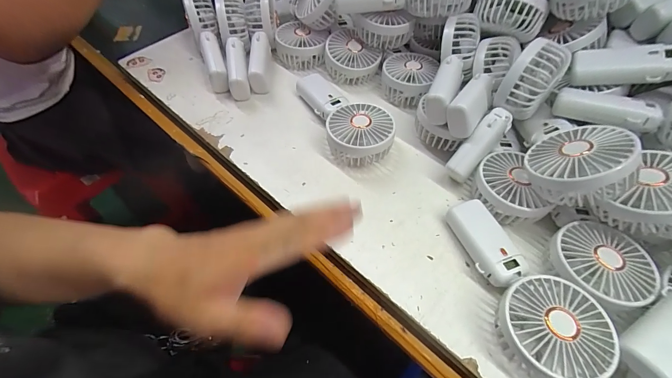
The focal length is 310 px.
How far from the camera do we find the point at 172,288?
0.709 ft

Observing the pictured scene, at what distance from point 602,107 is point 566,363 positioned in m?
0.258

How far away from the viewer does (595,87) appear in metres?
0.368

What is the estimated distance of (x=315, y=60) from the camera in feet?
1.721

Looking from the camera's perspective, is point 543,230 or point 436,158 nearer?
point 543,230

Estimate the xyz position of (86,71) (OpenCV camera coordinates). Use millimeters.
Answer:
(-499, -234, 625)

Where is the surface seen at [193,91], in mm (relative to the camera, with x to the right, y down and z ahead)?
(-223, -152, 488)

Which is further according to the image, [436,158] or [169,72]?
[169,72]

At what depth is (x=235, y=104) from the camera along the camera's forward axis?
0.472 m

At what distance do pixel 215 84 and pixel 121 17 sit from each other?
2.002 ft

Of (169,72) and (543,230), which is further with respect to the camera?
(169,72)

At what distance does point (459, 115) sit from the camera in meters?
0.348

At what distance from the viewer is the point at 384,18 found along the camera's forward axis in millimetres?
447

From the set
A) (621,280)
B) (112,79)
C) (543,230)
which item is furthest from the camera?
(112,79)

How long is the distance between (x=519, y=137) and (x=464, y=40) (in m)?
0.145

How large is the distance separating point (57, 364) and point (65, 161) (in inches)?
24.53

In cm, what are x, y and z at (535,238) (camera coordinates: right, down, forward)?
(22.8, 5.6, 35.6)

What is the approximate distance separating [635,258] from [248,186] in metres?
0.419

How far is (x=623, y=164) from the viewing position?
262 mm

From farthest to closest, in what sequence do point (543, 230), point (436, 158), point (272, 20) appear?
point (272, 20) > point (436, 158) > point (543, 230)

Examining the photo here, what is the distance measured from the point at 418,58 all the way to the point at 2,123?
82.6cm

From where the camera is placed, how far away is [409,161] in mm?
416

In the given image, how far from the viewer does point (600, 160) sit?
27.9 cm
